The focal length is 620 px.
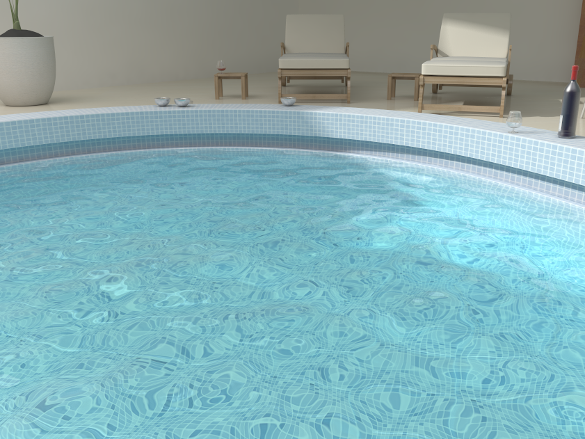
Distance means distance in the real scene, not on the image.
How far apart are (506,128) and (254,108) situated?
2120 millimetres

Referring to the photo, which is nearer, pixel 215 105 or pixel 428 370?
pixel 428 370

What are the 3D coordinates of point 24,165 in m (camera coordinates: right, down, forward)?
(-2.03, -0.41, 4.76)

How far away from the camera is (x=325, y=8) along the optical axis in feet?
33.2

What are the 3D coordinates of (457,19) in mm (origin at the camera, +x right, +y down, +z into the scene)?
(1761, -2137, 6582)

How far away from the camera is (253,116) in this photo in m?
5.24

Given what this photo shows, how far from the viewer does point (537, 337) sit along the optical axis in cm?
208

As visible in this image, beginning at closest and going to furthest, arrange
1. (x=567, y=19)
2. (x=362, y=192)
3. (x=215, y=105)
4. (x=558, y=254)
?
(x=558, y=254)
(x=362, y=192)
(x=215, y=105)
(x=567, y=19)

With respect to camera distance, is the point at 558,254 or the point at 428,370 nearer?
the point at 428,370

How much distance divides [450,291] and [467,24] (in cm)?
484

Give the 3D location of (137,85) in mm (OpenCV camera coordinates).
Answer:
(-2023, -1751, 8175)

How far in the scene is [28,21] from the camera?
709cm

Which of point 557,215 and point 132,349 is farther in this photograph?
point 557,215

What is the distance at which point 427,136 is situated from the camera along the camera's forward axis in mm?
4543

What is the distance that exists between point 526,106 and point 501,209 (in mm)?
2765

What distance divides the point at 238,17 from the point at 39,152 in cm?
528

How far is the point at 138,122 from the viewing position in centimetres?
519

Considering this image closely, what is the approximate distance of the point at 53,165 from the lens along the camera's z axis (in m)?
4.75

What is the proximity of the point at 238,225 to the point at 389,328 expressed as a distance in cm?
136

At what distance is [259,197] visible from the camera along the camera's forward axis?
12.6ft

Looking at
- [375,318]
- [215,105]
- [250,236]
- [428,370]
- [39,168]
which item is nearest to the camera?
[428,370]

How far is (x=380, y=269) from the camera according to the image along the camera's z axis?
8.81 ft

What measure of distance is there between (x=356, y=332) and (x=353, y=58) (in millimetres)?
8457
